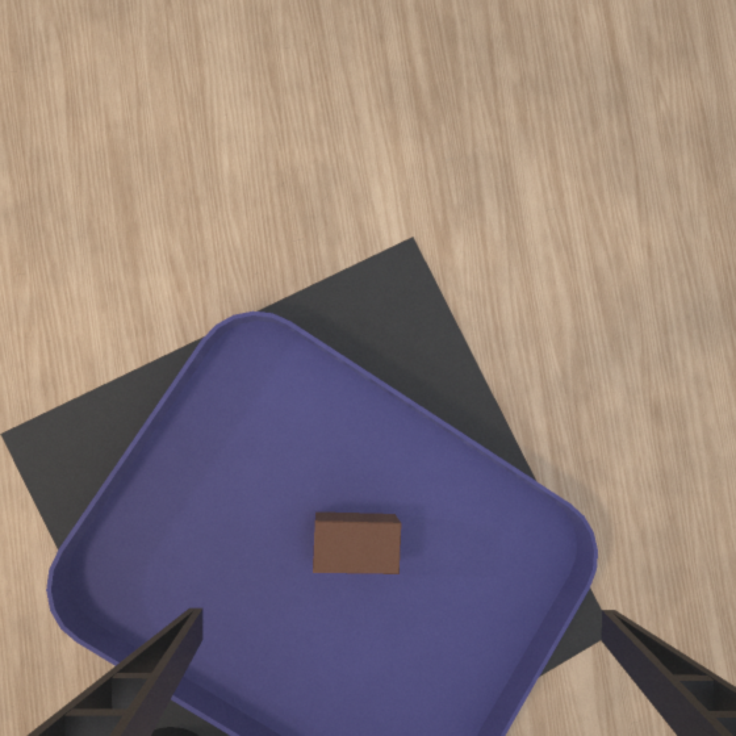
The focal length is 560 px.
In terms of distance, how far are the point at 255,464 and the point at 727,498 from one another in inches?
11.87

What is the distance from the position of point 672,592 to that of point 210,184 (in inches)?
15.14

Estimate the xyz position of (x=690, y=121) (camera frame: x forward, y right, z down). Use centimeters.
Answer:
(37.4, 21.6, -16.5)

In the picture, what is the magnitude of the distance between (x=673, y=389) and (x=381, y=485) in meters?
0.199

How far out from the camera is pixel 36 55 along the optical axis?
336mm

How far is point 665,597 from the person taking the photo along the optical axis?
0.355 metres

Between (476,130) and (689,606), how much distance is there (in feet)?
1.090

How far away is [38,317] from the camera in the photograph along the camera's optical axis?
12.92 inches

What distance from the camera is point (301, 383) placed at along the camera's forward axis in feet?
1.102

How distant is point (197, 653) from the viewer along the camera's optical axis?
1.056ft

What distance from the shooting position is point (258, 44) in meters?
0.350

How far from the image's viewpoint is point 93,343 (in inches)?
13.01

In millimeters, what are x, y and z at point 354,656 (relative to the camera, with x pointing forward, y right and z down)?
(330, -8, 170)

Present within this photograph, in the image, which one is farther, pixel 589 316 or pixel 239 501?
pixel 589 316

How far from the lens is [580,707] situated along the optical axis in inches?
13.61

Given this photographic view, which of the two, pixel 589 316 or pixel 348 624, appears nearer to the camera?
pixel 348 624
